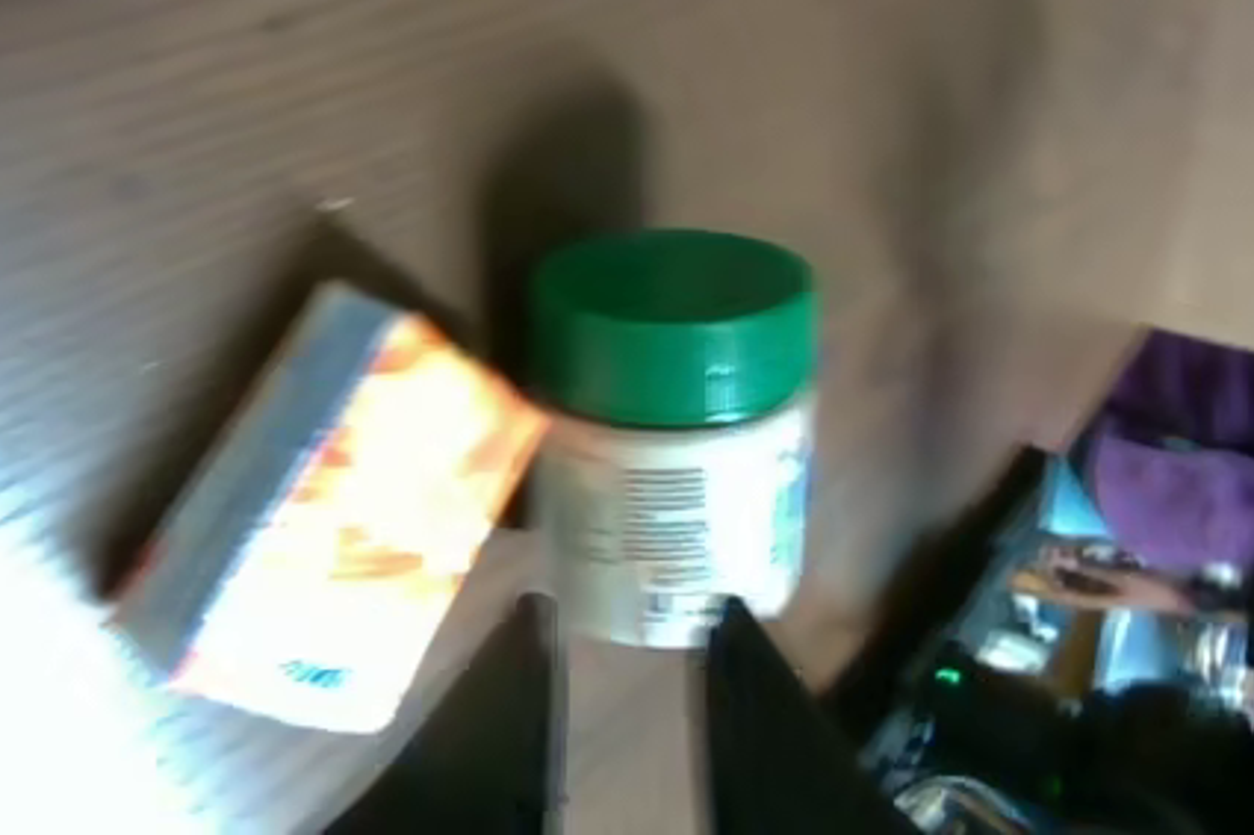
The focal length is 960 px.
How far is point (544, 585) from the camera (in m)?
0.27
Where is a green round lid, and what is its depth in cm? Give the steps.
Location: (674, 308)
Opposite edges: (532, 328), (815, 328)
Size in the image = 815 - 532 = 283 px
True size ~ 6.2 cm
Depth = focal length * true size / size in the image = 960 * 6.2 / 283 = 21.0 cm
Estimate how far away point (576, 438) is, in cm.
20.8
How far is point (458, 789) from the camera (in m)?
0.06
